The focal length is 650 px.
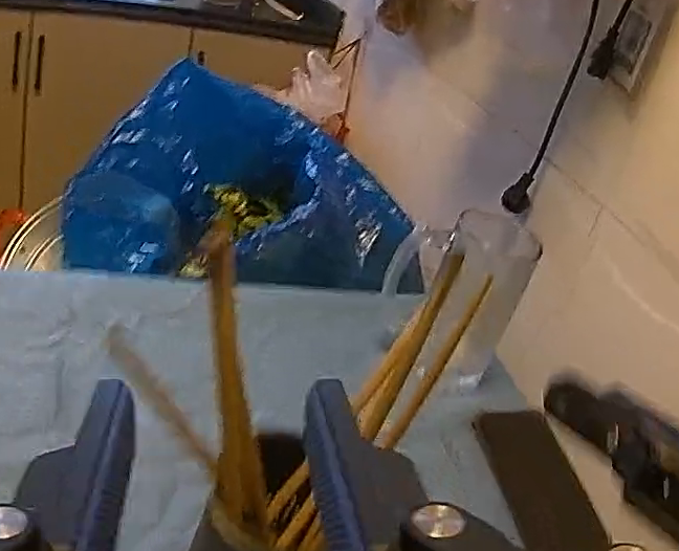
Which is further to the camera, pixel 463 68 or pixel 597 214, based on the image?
pixel 463 68

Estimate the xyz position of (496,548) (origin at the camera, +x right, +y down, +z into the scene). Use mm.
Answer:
(23, 38, 83)

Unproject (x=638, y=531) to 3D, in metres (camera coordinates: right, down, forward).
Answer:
(0.318, 0.263, 0.580)

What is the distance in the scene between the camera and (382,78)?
4.021 feet

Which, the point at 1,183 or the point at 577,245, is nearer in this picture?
the point at 577,245

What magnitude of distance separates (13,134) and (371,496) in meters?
1.509

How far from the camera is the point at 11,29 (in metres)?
1.208

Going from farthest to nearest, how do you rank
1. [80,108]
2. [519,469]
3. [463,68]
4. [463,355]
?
[80,108]
[463,68]
[463,355]
[519,469]

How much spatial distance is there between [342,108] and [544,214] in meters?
0.641

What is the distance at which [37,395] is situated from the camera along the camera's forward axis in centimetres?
43.1

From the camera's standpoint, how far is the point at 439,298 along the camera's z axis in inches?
13.02

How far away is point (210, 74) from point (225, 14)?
2.172 ft

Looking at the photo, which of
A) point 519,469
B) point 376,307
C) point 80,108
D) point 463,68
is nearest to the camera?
point 519,469

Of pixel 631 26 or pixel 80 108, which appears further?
pixel 80 108

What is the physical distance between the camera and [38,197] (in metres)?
1.452

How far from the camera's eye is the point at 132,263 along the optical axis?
76.2 centimetres

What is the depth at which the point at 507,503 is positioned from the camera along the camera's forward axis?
48.9cm

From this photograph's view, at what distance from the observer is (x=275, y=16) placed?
1428 mm

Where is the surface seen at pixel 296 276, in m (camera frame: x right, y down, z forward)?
(-0.047, 0.001, 0.704)

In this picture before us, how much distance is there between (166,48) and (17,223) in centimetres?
64.5

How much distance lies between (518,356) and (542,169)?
0.776ft

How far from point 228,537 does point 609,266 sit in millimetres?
532

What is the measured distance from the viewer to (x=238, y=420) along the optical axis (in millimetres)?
287
